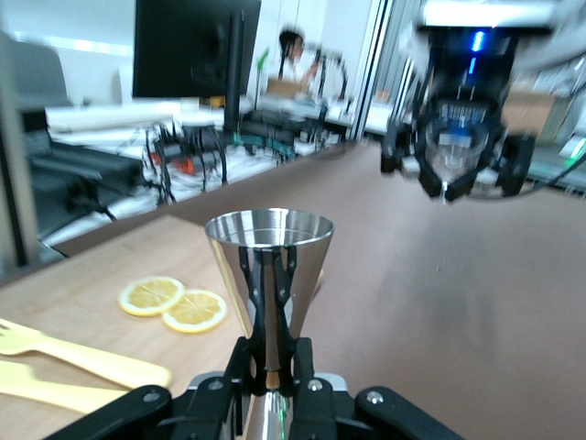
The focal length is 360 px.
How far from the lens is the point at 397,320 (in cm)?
40.2

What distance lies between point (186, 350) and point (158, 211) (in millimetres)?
309

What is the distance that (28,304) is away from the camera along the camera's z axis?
0.30 m

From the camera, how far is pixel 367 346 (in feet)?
1.17

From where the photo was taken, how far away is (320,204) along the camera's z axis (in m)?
0.70

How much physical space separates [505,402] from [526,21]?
314mm

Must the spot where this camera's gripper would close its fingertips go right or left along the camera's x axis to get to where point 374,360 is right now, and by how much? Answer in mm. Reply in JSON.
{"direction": "right", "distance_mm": 86}

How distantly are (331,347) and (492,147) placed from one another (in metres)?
0.23

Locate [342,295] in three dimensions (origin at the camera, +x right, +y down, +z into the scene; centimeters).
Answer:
(5.6, 8.7, 43.0)

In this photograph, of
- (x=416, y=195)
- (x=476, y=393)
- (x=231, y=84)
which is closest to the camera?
(x=476, y=393)

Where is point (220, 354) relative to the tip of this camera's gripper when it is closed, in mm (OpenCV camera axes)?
(-52, 46, 128)

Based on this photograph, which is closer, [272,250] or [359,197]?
[272,250]

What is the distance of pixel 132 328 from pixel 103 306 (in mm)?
43

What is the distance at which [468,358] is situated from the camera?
0.36 m

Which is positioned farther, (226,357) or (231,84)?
(231,84)

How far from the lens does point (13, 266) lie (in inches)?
13.94

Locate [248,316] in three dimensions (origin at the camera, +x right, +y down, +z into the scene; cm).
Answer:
(-1.7, 3.3, 12.7)

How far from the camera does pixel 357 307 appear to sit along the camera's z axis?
413mm

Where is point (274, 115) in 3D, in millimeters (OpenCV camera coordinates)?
(-79, -383, 1264)

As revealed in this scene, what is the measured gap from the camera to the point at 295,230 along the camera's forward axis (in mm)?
155

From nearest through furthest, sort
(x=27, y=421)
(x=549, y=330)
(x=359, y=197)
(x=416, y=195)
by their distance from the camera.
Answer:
1. (x=27, y=421)
2. (x=549, y=330)
3. (x=359, y=197)
4. (x=416, y=195)

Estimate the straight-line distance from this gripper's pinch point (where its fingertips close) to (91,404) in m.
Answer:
0.15

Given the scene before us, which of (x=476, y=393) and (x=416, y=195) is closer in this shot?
(x=476, y=393)

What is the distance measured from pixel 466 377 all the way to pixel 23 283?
430 millimetres

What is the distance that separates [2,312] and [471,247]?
0.65 metres

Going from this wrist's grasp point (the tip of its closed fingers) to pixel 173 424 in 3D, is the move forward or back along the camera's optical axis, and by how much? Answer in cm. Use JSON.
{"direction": "back", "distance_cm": 6.7}

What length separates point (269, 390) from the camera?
13.8cm
